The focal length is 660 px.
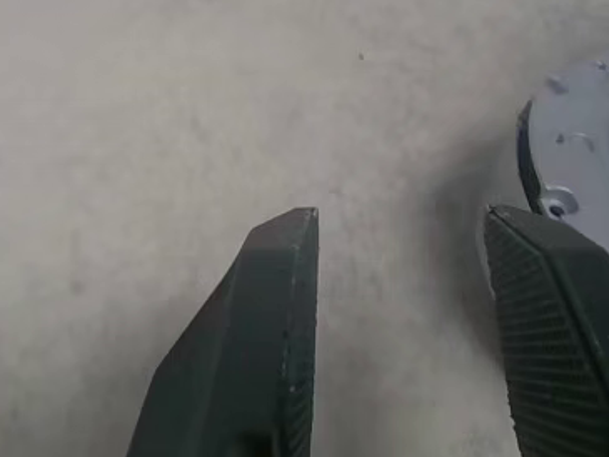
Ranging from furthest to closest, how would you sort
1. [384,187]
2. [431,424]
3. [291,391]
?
1. [384,187]
2. [431,424]
3. [291,391]

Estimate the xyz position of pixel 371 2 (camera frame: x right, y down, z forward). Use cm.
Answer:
(1.8, -6.2, 17.7)

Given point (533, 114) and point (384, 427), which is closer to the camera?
point (384, 427)

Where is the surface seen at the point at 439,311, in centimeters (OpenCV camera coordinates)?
(2.2, 1.4, 11.1)

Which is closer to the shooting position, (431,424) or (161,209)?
(431,424)

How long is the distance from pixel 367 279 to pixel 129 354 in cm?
4.3

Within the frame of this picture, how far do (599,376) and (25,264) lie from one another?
0.344 feet

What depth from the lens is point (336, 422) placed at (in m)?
0.103

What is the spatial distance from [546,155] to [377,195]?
0.121 feet

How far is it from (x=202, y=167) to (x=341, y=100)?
3.6 cm

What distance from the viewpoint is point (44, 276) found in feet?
0.416

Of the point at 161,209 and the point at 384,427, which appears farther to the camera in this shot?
the point at 161,209

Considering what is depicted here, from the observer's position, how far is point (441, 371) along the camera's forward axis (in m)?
0.103

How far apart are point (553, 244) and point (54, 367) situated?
8.3cm

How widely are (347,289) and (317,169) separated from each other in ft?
0.108

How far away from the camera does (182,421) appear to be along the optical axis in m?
0.062

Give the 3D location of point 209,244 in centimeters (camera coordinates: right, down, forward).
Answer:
(-1.9, 0.3, 13.2)

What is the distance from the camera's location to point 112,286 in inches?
4.94

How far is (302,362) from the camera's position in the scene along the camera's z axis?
8.1 centimetres

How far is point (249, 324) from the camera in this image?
7.0 centimetres

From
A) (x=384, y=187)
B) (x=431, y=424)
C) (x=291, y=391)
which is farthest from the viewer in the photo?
(x=384, y=187)

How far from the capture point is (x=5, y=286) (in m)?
0.126

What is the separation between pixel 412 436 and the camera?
99mm
